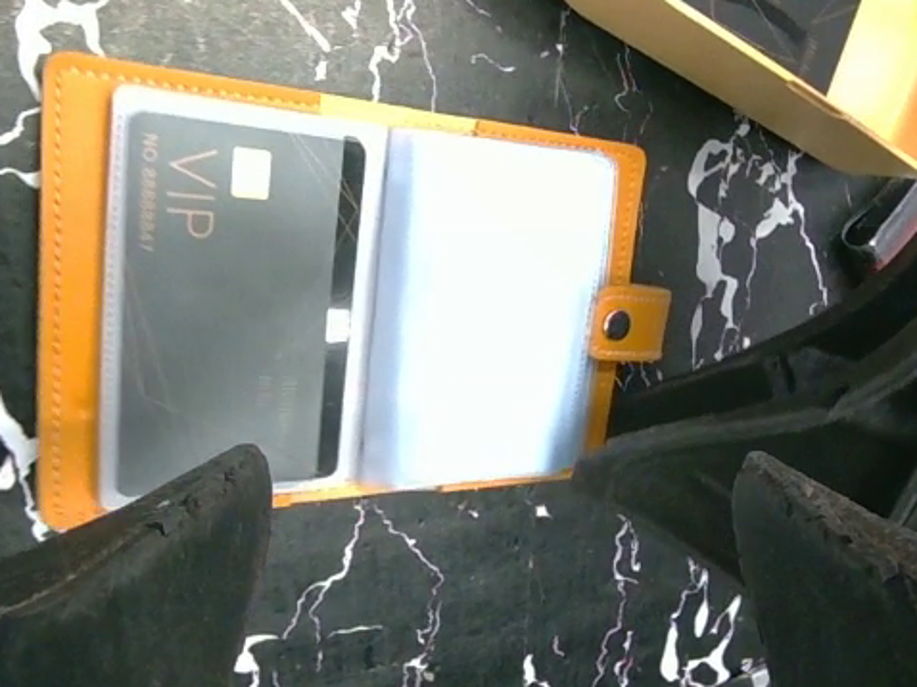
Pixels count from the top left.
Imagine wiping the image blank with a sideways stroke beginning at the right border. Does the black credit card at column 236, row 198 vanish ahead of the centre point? no
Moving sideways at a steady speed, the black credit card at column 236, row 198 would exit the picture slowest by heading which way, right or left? right
